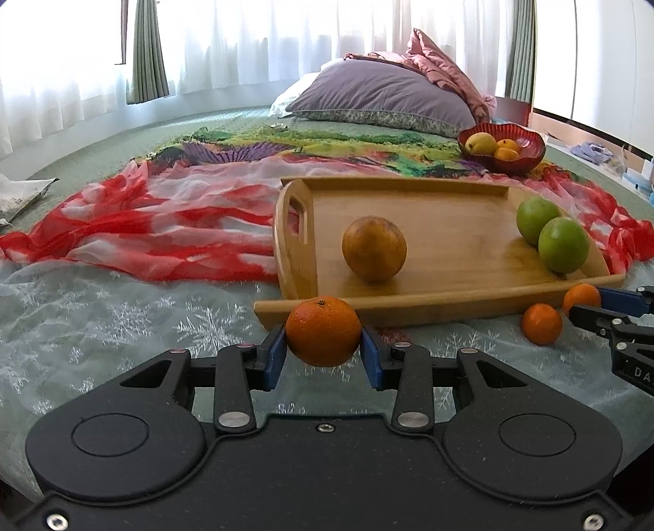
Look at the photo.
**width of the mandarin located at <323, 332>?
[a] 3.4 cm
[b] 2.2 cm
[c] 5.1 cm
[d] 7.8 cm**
[a]

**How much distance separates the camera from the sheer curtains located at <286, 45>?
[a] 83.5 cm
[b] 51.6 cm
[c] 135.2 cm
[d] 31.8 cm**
[c]

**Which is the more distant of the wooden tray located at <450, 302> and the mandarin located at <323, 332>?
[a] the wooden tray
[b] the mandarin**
[a]

